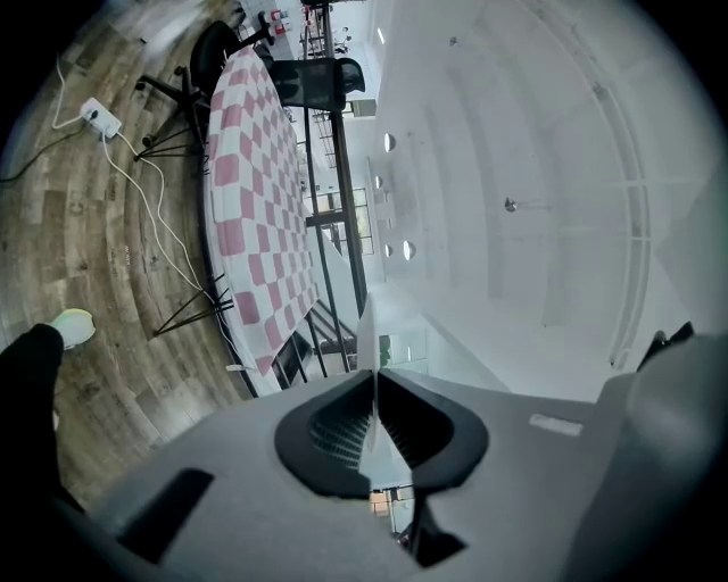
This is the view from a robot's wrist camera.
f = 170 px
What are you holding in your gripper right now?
Nothing
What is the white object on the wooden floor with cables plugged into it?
A power strip
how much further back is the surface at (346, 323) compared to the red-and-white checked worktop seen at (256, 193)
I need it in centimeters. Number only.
258.5
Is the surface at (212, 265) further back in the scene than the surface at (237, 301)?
Yes.
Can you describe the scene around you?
The view is turned on its side, with a wood-look floor on the left and a white ceiling with lights on the right. A table with a pink-and-white checked covering stands in the room near black office chairs, and white cables run across the floor. Part of a person in dark clothing with a light-coloured shoe is visible at the left edge.
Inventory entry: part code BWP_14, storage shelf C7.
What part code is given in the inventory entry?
BWP_14
